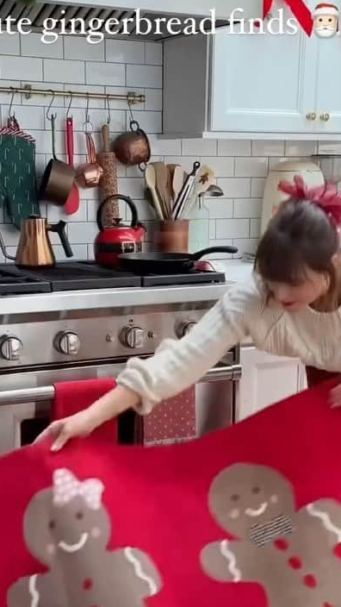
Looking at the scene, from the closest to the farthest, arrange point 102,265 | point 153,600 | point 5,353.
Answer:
point 153,600 < point 5,353 < point 102,265

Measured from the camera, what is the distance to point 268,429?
6.85 ft

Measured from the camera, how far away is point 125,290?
2765mm

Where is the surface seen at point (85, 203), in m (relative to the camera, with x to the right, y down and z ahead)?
(-0.30, -0.35, 3.35)

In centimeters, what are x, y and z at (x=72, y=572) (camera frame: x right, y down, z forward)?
(-19, 52, 182)

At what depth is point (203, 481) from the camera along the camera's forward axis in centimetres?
202

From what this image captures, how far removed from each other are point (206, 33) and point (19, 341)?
1233 mm

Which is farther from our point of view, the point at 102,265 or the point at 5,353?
the point at 102,265

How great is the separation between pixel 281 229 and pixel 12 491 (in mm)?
755

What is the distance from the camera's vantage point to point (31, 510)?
1842 millimetres

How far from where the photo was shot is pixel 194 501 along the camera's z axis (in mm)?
1998

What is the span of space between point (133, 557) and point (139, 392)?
355mm

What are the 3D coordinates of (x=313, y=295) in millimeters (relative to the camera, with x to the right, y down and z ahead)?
(302, -17, 1998)

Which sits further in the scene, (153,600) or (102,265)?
(102,265)

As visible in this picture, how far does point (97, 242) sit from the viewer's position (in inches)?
126

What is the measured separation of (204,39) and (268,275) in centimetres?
144

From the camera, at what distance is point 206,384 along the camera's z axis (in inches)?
114

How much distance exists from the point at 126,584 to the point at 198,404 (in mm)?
1102

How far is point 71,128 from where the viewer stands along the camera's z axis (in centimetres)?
326

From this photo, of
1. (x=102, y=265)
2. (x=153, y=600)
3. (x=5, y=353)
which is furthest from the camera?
(x=102, y=265)

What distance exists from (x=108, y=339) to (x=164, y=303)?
0.66ft

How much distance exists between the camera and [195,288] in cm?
286
